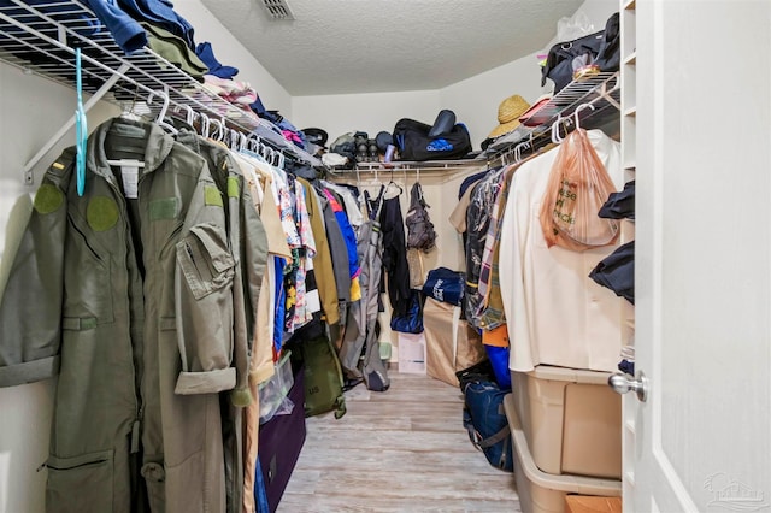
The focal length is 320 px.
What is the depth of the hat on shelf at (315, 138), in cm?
269.1
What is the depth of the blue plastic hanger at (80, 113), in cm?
74.5
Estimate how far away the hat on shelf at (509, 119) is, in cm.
208.2
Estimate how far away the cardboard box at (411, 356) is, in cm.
284.6
